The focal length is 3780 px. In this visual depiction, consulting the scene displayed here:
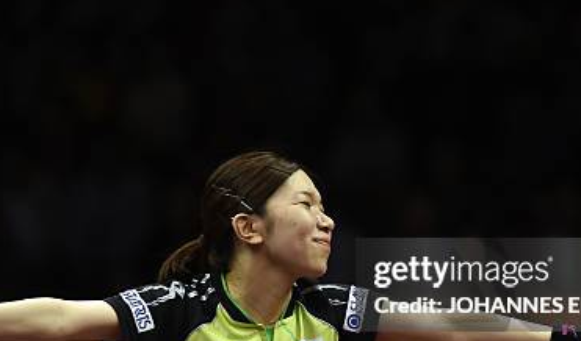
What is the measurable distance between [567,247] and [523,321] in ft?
2.59

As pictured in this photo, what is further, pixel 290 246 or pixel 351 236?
pixel 351 236

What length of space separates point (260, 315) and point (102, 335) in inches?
19.5

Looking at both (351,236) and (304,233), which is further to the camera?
(351,236)

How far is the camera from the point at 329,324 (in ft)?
35.8

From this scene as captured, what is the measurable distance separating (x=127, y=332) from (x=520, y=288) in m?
1.93

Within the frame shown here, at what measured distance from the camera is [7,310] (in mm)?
10150

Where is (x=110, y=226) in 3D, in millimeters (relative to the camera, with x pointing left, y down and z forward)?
(1004, 310, 21056)

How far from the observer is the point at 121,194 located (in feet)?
69.4

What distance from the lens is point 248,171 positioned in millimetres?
10890

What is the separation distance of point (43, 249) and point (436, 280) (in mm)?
8743

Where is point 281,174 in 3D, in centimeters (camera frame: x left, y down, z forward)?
(3, 1, 1086)

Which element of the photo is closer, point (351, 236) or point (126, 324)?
point (126, 324)

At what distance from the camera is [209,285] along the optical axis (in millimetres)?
10943

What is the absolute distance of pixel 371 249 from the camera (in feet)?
40.4

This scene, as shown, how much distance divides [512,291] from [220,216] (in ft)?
4.62

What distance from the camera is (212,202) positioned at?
1099 centimetres

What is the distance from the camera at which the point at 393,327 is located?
1109cm

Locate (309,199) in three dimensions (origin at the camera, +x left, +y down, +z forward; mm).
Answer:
(-54, 83, 10813)

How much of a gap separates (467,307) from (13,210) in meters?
9.55

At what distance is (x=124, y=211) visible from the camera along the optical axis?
2109cm
